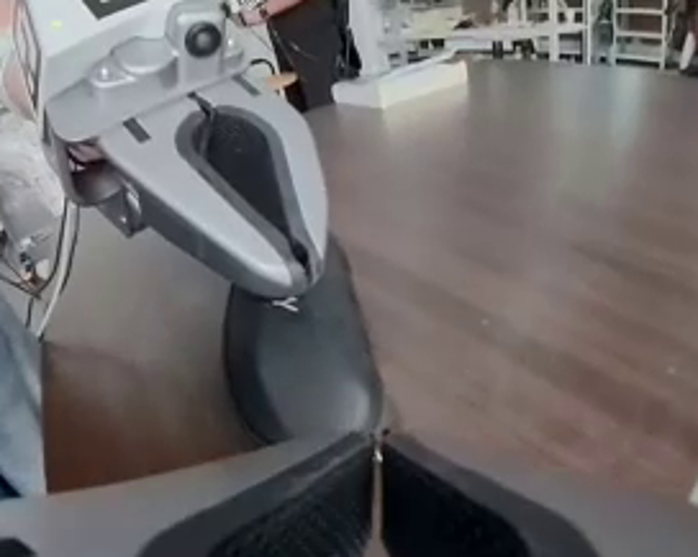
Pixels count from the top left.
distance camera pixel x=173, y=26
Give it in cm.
About 15cm.

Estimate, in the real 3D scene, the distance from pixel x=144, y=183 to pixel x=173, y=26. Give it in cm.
About 8cm.

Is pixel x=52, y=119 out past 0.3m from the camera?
Nope.

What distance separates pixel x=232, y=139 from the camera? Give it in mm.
About 195mm.

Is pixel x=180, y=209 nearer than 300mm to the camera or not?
Yep.

